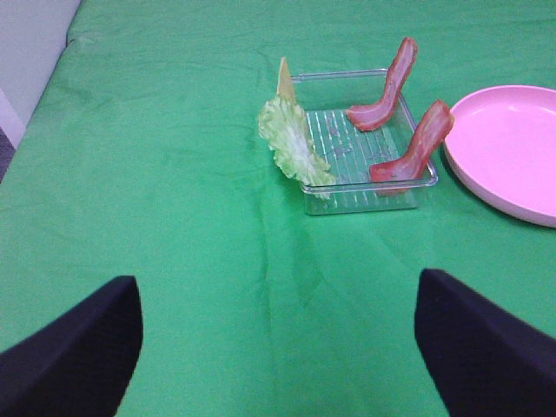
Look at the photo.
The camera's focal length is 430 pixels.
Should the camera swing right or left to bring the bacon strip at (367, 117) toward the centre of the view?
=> Right
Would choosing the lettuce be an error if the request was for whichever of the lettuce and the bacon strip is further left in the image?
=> No
